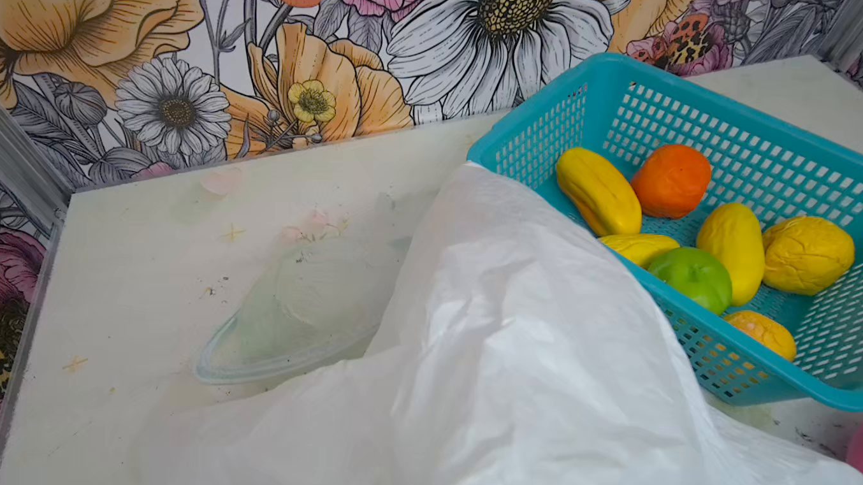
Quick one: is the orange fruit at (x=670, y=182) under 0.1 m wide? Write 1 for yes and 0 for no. 1
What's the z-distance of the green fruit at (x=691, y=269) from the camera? 0.378 m
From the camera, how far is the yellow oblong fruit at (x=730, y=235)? 0.421 m
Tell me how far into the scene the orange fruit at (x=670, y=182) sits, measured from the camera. 0.453 m
